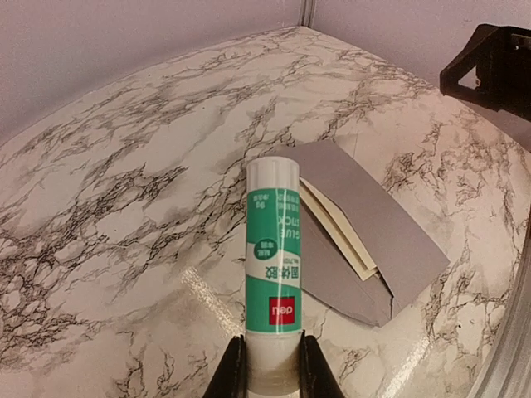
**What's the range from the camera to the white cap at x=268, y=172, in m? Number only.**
0.097

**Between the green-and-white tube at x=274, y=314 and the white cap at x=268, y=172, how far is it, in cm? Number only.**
4.8

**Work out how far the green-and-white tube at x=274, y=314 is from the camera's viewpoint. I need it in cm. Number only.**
8.4

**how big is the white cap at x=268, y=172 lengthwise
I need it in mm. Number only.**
19

